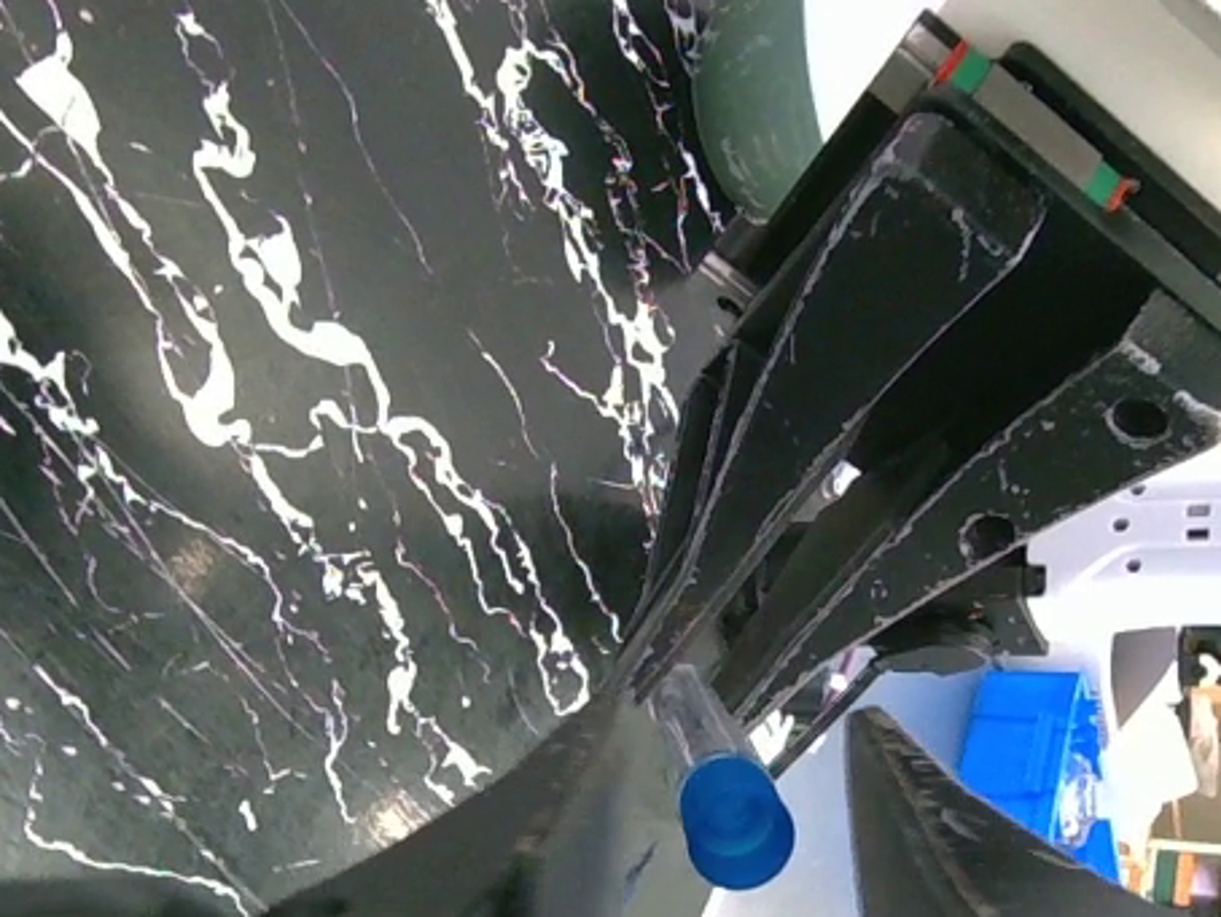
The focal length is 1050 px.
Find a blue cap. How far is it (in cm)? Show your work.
Pixel: (738, 824)
Opposite edges: (703, 762), (763, 882)
Apparent size = sqrt((763 - 703)^2 + (882 - 762)^2) = 134 px
Actual size ≈ 1.6 cm
Distance from the camera = focal length * actual size / apparent size = 1050 * 1.6 / 134 = 12.5 cm
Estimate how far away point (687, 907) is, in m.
0.472
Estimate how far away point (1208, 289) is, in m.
0.142
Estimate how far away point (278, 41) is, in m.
0.292
